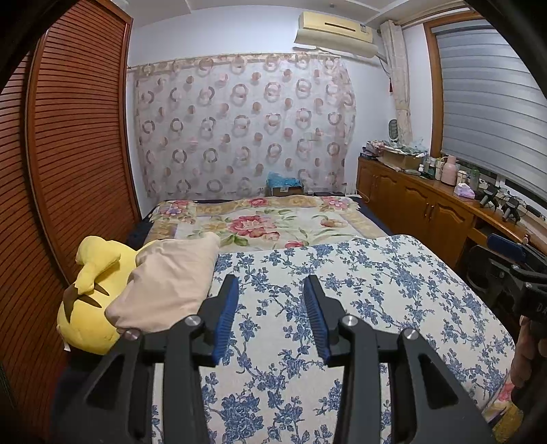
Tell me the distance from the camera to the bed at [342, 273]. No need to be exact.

0.4m

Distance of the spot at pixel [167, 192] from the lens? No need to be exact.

2.0m

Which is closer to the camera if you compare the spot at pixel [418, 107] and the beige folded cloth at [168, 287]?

the beige folded cloth at [168, 287]

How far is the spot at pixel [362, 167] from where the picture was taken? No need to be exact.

2.1m

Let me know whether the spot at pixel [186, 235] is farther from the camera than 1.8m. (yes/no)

no

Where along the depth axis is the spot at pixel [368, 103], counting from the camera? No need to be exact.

1.9m

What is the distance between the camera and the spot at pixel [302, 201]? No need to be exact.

1.5m

